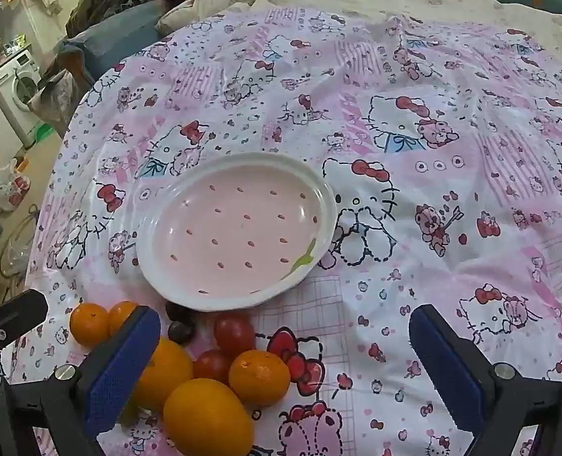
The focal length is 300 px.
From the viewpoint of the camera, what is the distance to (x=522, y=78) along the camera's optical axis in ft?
1.320

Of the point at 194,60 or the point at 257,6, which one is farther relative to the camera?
the point at 257,6

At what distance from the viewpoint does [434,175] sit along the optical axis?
0.292 m

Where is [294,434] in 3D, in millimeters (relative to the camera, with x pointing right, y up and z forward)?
(9, -141, 173)

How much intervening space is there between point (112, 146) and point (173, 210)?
0.201 m

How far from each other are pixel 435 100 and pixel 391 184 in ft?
0.663

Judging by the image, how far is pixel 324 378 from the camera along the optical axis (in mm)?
201

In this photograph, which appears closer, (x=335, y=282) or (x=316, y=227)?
(x=335, y=282)

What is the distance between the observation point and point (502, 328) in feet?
0.601

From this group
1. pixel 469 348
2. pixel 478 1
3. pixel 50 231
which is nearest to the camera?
pixel 469 348

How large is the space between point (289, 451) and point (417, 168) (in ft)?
0.963

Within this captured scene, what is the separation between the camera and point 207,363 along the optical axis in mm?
211

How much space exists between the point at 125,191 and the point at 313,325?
11.68 inches

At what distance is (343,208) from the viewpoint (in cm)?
29.7

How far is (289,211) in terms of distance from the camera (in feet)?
1.046

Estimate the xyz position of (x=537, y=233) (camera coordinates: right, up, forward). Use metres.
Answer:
(0.258, -0.007, 0.225)

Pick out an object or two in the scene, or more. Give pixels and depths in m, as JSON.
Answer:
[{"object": "pink cartoon-print cloth", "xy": [445, 190], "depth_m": 0.277}]

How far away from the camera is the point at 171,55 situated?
55.0 centimetres
